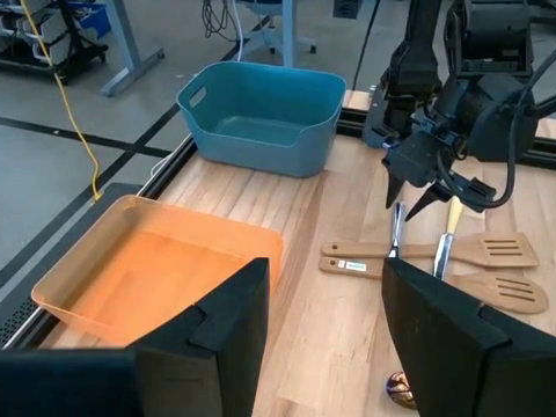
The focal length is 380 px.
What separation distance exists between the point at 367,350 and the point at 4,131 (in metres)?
2.699

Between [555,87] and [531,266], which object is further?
[555,87]

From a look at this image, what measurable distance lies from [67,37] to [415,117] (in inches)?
116.64

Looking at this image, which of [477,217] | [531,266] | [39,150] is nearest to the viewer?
[531,266]

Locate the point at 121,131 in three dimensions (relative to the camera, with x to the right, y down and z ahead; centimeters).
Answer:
(-95.6, -47.0, 232.9)

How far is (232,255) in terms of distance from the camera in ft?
1.792

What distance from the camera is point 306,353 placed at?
0.441m

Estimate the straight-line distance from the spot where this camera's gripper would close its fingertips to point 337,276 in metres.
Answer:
0.421

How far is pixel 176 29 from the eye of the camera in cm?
344.4

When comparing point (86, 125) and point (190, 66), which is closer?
point (86, 125)

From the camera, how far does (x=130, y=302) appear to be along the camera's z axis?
500 mm

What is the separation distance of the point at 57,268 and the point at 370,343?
1.294ft

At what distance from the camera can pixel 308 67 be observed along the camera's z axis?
2800 mm

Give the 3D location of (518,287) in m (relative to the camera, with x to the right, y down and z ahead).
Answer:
(0.322, 0.106, 0.484)

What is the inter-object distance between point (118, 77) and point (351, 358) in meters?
2.793

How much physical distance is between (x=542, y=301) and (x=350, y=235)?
0.877ft

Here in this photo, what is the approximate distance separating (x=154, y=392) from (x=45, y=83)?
3338mm

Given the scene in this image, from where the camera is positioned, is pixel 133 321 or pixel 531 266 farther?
pixel 531 266

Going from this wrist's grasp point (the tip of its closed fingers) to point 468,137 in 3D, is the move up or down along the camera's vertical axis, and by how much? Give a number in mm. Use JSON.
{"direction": "up", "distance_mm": 92}

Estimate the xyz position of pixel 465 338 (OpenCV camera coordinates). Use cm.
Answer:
(3.2, 2.3, 6.3)

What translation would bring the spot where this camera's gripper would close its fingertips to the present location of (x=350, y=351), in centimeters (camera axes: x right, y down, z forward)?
(7.2, 15.0, 33.1)

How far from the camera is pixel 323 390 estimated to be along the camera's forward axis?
1.346ft

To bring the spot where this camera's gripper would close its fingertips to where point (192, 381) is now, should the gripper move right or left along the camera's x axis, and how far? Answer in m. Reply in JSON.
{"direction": "left", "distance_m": 0.026}

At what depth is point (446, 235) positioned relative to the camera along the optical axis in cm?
54.9

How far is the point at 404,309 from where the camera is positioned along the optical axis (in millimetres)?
88

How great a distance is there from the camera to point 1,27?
2592 mm

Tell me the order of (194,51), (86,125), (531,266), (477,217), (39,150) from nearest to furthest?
(531,266) → (477,217) → (39,150) → (86,125) → (194,51)
